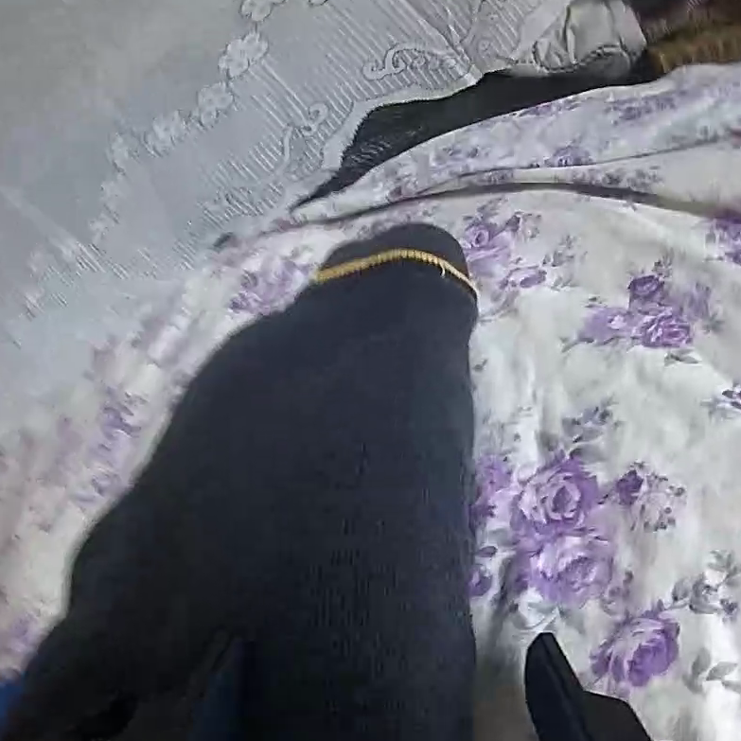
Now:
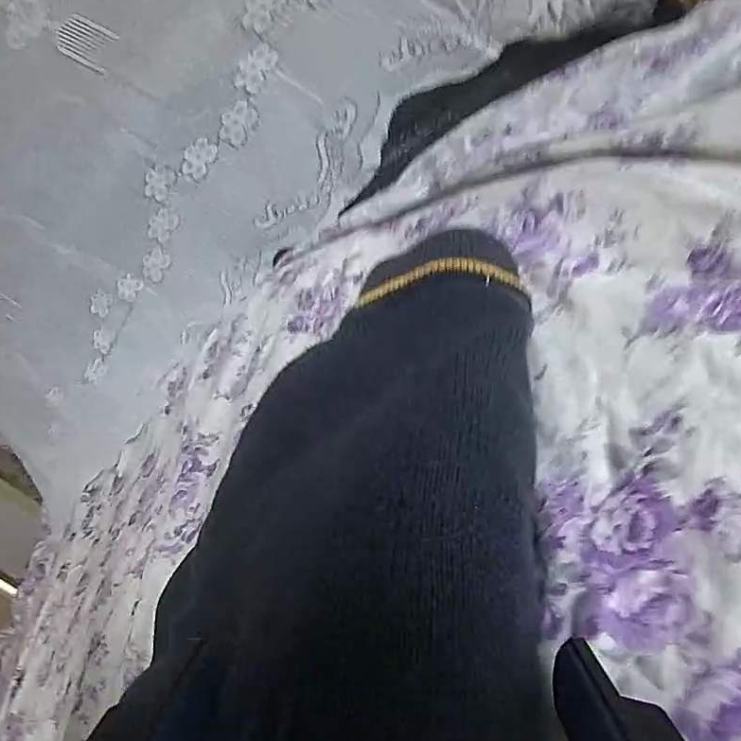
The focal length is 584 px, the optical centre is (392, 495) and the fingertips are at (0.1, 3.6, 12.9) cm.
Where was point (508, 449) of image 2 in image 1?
[450, 422]
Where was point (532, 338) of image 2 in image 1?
[475, 335]
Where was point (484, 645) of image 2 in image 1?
[425, 606]
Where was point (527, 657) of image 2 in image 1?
[464, 617]
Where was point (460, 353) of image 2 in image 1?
[407, 339]
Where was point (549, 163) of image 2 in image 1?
[511, 186]
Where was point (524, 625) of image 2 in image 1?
[459, 586]
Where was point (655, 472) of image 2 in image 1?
[583, 456]
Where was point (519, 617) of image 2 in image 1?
[456, 580]
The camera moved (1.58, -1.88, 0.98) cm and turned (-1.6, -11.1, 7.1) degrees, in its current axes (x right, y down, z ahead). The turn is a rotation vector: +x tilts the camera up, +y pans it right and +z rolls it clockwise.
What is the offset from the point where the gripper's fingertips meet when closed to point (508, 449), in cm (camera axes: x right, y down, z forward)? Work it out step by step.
Same point in image 1: (450, 422)
Lens distortion: small
With the camera's turn undone = (450, 422) rotated by (1.6, 11.1, -7.1) degrees = (557, 388)
Shift in y = 388 - 449 = -61 px
Pixels from centre = 388 - 495 = -107 px
Depth = (focal length * move down - pixels from centre * move ahead) / shift = (584 * (-1.88) - (-107) * 0.98) / (-61) = (-1097.92 - (-104.86)) / (-61) = -993.06 / (-61) = 16.3 cm
Right of the camera = (x - centre x) * depth / focal length = (508 - 392) * 16.3 / 584 = 3.2 cm
Down from the camera = (y - centre y) * depth / focal length = (449 - 495) * 16.3 / 584 = -1.3 cm
From the fingertips = (right, down, depth) - fingertips = (3.2, -1.3, 16.3) - (0.1, 3.6, 12.9) = (3.1, -4.9, 3.4) cm
Between the fingers? no
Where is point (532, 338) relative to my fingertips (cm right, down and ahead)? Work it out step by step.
Same point in image 1: (475, 335)
Lens distortion: small
With the camera's turn undone = (475, 335) rotated by (1.6, 11.1, -7.1) degrees = (573, 293)
Shift in y = 293 - 338 = -45 px
Pixels from centre = 293 - 495 = -202 px
Depth = (focal length * move down - pixels from centre * move ahead) / shift = (584 * (-1.88) - (-202) * 0.98) / (-45) = (-1097.92 - (-197.96)) / (-45) = -899.96 / (-45) = 20.0 cm
Right of the camera ~ 5.0 cm
Down from the camera ~ -5.6 cm
From the fingertips = (right, down, depth) - fingertips = (5.0, -5.6, 20.0) - (0.1, 3.6, 12.9) = (4.9, -9.2, 7.1) cm
Between the fingers? no
